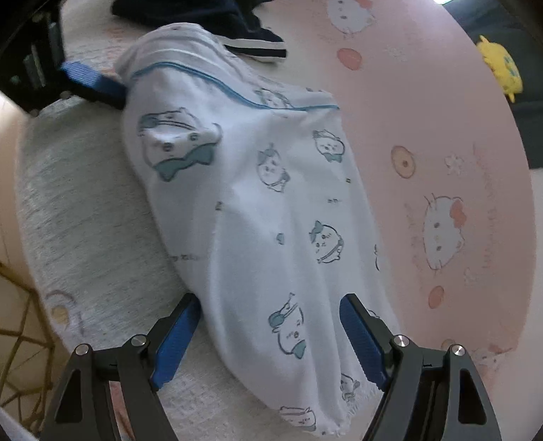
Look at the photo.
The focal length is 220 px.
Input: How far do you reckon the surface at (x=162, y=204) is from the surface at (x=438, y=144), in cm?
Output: Around 54.0 cm.
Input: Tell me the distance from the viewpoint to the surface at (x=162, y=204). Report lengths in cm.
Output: Around 12.9 cm.
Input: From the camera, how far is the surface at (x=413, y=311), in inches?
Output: Around 16.3 in.
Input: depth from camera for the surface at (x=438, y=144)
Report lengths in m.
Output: Around 0.371 m.
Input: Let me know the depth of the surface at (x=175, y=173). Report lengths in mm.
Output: Around 123 mm.
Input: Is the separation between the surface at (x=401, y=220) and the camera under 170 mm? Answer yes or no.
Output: No.
